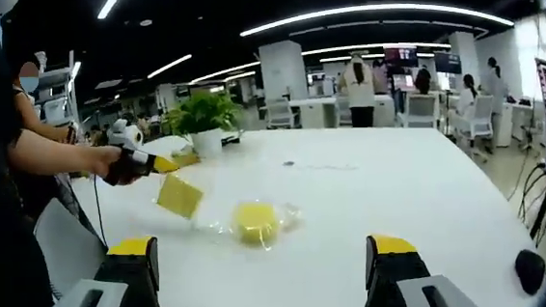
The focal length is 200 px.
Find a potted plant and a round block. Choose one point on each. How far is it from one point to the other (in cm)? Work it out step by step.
Potted plant: at (204, 123), depth: about 90.4 cm
Round block: at (256, 219), depth: about 35.9 cm
Difference in the image plane: about 35.5 cm
Depth difference = 90.4 - 35.9 = 54.5 cm
Total distance = sqrt(difference in the image plane^2 + depth difference^2) = sqrt(35.5^2 + 54.5^2) = 65.0 cm
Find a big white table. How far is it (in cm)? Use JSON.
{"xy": [414, 211], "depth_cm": 31.6}
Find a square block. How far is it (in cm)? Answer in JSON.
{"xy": [179, 195], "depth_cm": 36.7}
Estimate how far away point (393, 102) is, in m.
2.508
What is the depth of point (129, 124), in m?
0.409
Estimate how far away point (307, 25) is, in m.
4.446
